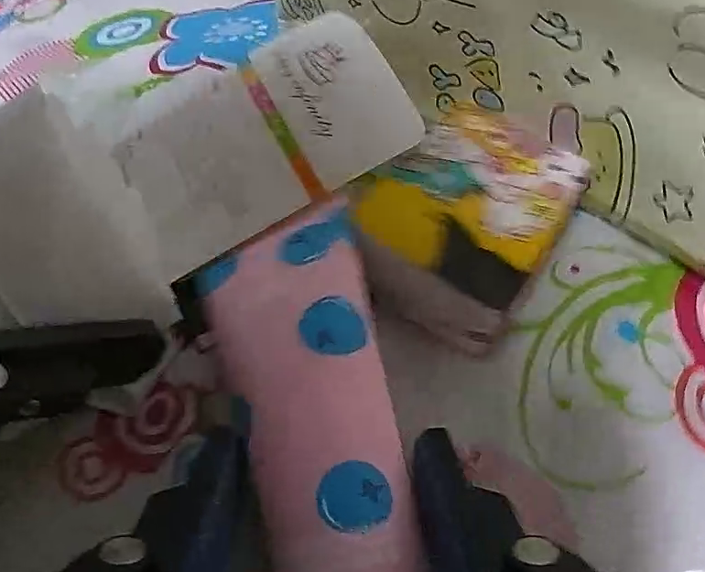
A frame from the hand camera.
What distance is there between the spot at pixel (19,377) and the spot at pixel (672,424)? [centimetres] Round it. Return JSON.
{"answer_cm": 16}
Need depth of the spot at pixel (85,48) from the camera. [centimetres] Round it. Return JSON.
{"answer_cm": 26}
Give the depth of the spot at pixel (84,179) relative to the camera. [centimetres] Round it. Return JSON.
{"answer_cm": 10}
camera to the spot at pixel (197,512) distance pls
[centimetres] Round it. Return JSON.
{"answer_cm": 9}
